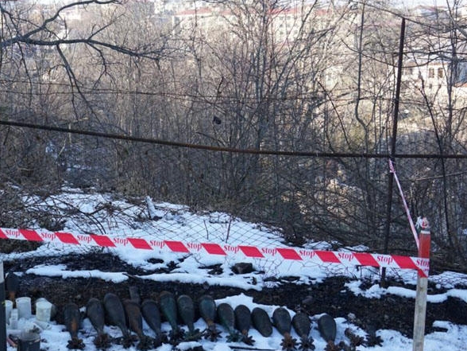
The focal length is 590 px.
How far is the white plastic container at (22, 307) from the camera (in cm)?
499.2
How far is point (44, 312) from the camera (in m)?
4.930
